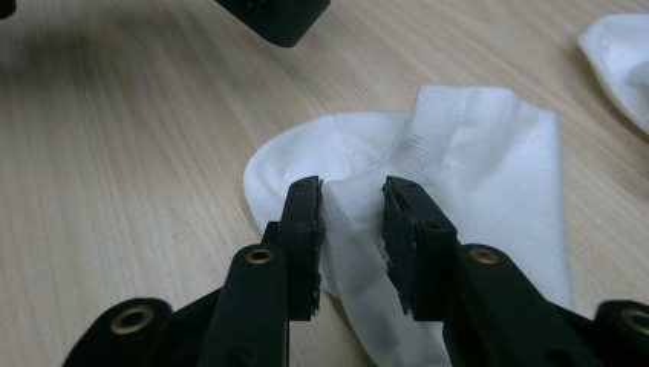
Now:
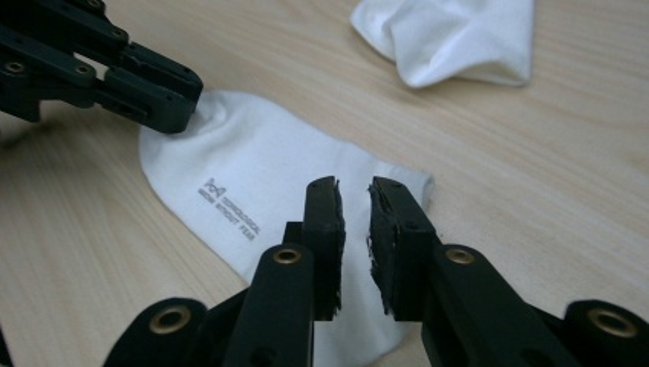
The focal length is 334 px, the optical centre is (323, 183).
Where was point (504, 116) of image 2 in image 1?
out of view
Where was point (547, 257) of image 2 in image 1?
out of view
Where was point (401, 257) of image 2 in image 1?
on the gripper
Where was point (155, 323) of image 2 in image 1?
on the gripper
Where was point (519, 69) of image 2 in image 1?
out of view
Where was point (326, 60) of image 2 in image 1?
[524, 93]
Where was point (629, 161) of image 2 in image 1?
out of view
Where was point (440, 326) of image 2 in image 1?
on the gripper
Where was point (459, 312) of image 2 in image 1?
on the gripper
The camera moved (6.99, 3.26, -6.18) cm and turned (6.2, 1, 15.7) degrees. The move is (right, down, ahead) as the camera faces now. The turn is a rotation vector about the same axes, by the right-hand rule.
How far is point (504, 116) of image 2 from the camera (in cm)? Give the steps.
Match in image 1: out of view, so can't triangulate
Estimated depth: about 16.5 cm
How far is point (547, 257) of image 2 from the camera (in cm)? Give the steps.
Match in image 1: out of view, so can't triangulate
Estimated depth: about 12.8 cm
